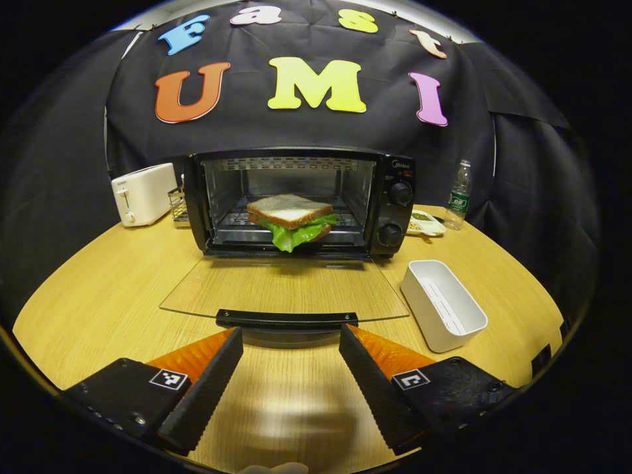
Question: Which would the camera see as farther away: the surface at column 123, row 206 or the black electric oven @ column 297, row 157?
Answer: The surface at column 123, row 206.

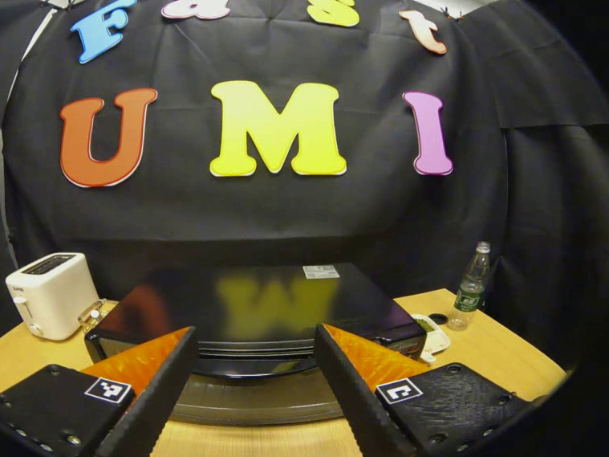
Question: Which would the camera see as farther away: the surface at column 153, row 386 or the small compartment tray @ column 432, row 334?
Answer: The small compartment tray @ column 432, row 334.

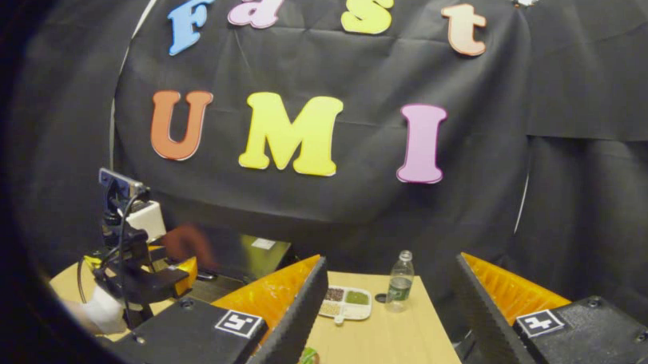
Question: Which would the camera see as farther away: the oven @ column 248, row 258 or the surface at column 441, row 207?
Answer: The surface at column 441, row 207.

